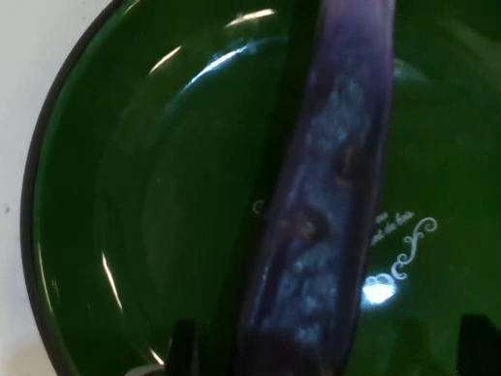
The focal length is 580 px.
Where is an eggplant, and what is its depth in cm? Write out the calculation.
Location: (319, 252)
Edge pixels: (273, 196), (372, 222)
Size in pixels = sqrt((372 - 273)^2 + (222 - 196)^2) = 102 px
Real size ≈ 3.4 cm
Distance = focal length * real size / size in pixels = 580 * 3.4 / 102 = 19.3 cm
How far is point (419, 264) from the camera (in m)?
0.225
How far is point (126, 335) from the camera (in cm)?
21.6
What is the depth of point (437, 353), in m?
0.220
